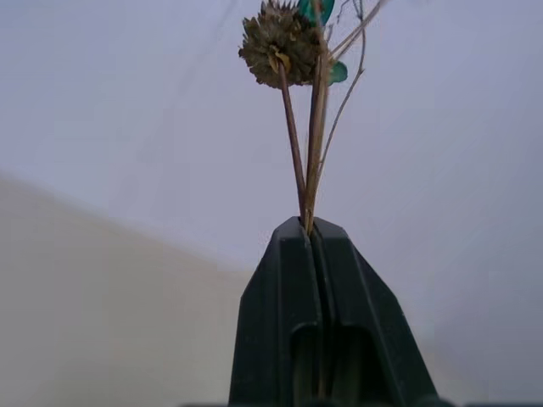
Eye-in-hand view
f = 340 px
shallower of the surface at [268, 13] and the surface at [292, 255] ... The surface at [292, 255].
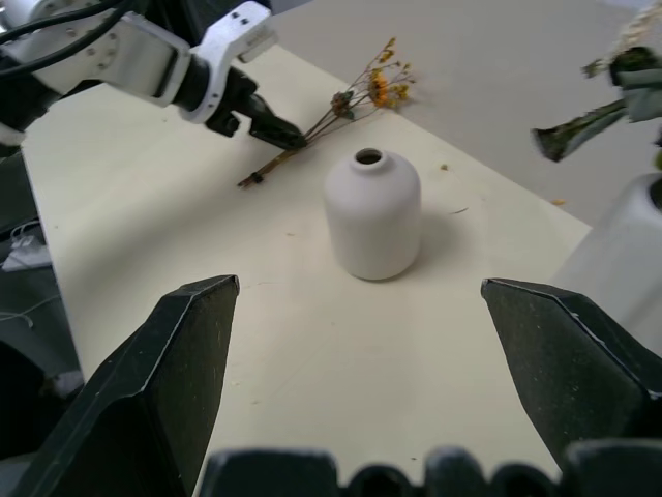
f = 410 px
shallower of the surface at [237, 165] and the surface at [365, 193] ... The surface at [365, 193].
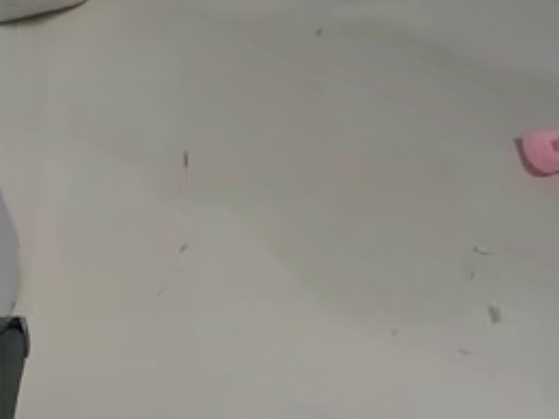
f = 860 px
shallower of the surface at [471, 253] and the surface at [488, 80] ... The surface at [471, 253].
